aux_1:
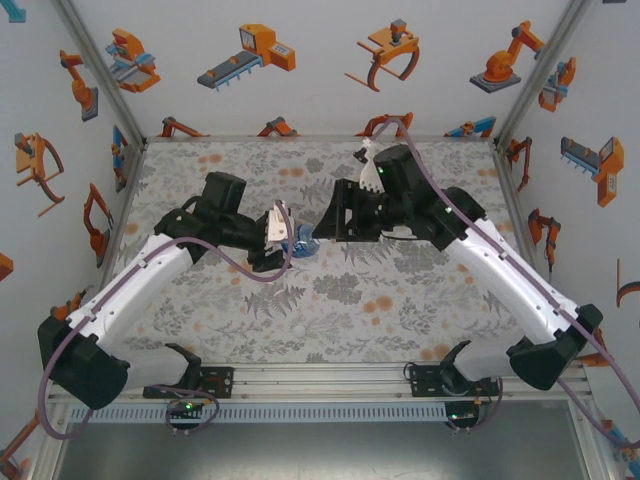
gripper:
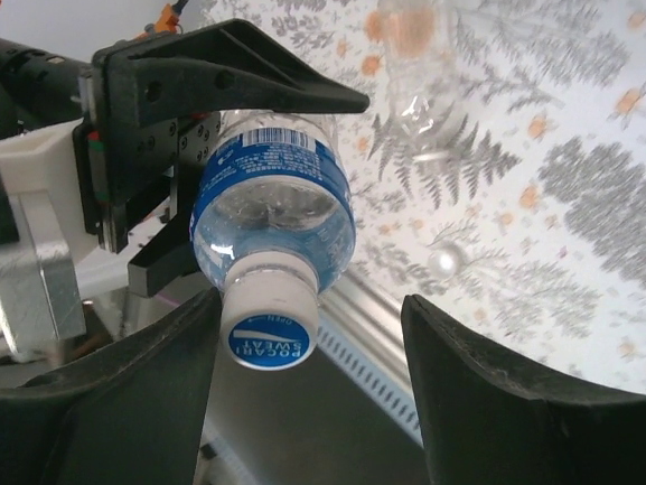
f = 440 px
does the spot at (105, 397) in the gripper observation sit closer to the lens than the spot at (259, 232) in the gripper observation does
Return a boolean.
true
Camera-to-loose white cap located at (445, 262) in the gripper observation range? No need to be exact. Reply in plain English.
Estimated at 44 cm.
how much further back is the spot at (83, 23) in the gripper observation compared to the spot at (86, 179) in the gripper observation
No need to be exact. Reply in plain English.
43 cm, approximately.
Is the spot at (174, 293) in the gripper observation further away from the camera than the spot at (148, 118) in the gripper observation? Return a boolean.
true
